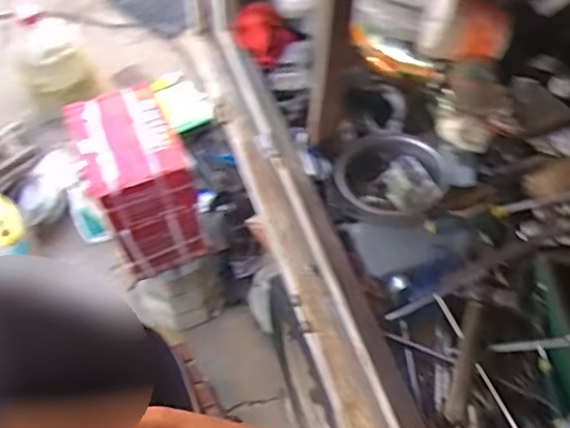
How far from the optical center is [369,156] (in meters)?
1.115

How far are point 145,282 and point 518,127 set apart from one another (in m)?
0.939

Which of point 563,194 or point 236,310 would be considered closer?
point 563,194

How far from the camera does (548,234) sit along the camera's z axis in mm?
1022

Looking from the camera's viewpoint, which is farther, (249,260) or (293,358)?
(249,260)

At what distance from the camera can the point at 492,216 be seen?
105.3 centimetres

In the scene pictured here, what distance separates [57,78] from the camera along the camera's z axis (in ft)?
6.309

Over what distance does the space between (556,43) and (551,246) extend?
1.300 feet

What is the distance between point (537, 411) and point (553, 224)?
295 millimetres

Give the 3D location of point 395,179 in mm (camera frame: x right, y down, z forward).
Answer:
(193, -60, 1104)

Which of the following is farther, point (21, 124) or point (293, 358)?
point (21, 124)

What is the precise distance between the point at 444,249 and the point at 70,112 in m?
0.838

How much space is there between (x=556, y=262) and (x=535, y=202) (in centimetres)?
10.3

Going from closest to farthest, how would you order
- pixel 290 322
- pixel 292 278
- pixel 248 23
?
pixel 292 278 < pixel 248 23 < pixel 290 322

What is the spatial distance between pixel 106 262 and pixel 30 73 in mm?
586

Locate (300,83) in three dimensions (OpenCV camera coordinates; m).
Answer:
(0.030, -0.248, 1.220)

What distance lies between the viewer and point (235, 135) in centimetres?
128.1

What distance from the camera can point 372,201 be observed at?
3.478 ft

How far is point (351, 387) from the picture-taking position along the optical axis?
976 mm

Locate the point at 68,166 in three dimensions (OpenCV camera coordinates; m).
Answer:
(-0.570, -0.126, 1.722)

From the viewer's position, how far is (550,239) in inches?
40.19

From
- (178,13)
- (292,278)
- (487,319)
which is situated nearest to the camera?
(487,319)

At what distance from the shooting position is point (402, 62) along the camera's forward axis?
4.070ft
